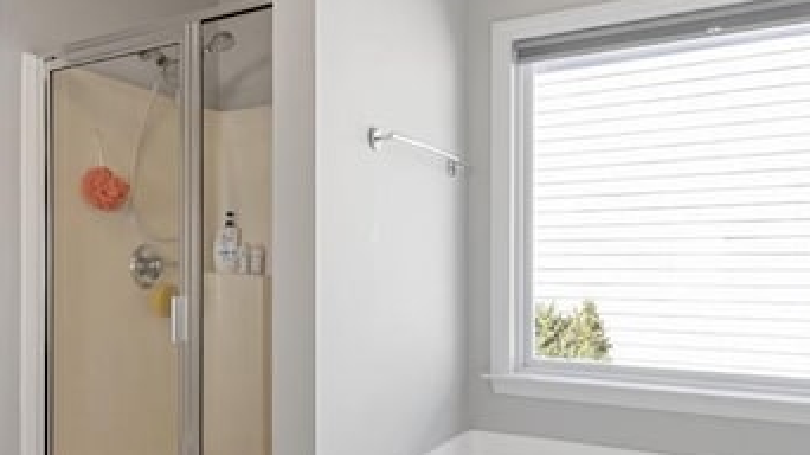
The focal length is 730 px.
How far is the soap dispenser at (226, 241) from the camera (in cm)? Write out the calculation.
Edge pixels: (229, 209), (227, 273)
Actual span ≈ 19.2 cm
Span in pixels = √((229 − 227)² + (273 − 209)²) = 64 px
Distance from the camera = focal length × actual span ÷ span in pixels = 730 × 19.2 ÷ 64 = 219.0 cm
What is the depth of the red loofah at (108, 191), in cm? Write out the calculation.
Edge pixels: (79, 188), (130, 188)
Actual span ≈ 17.4 cm
Span in pixels = 130 − 79 = 51 px
Distance from the camera = focal length × actual span ÷ span in pixels = 730 × 17.4 ÷ 51 = 249.1 cm
